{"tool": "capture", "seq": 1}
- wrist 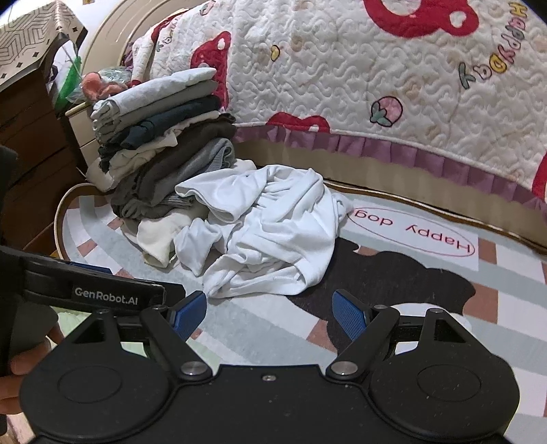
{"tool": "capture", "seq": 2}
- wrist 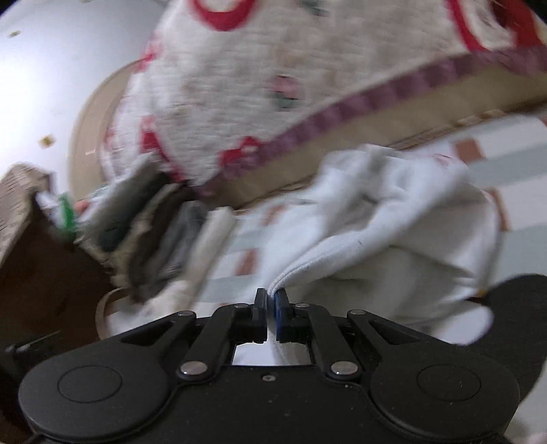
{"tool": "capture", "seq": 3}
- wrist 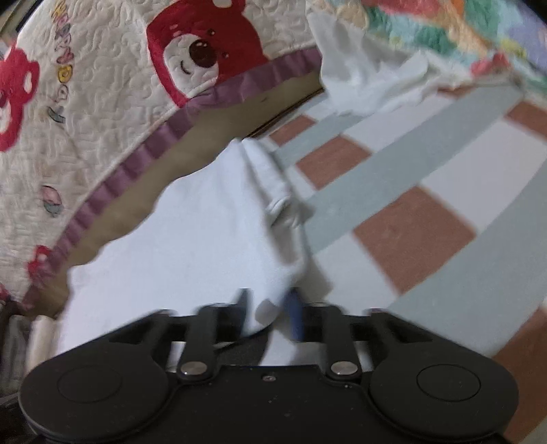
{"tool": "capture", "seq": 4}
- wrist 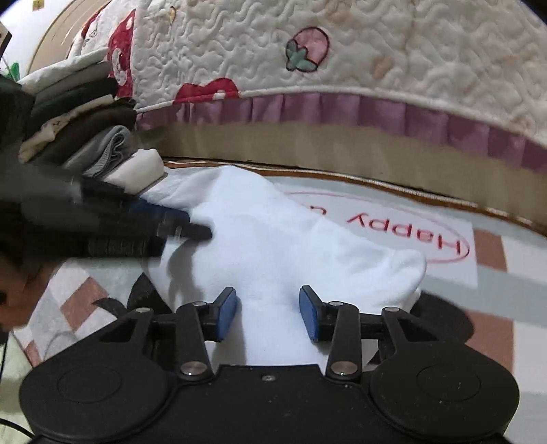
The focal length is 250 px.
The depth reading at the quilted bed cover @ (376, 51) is 232 mm.
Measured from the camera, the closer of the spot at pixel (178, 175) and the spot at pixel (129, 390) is the spot at pixel (129, 390).
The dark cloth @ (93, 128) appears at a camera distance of 371 mm.
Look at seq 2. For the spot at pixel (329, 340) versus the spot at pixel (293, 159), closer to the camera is the spot at pixel (329, 340).
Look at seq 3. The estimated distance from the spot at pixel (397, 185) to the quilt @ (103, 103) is 464 mm.
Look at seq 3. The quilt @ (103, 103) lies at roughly 332 mm from the camera.
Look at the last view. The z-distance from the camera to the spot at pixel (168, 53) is 386 mm.
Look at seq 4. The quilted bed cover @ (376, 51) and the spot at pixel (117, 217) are 328 mm apart.
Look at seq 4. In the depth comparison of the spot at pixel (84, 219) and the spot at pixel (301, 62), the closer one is the spot at pixel (84, 219).
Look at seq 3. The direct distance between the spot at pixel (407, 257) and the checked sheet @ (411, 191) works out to 61 mm.
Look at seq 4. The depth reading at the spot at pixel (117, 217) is 126 mm.
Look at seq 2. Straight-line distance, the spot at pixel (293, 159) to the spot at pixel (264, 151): 72 mm.
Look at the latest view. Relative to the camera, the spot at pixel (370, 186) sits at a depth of 345 mm.
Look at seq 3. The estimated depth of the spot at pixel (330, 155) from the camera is 264 mm.
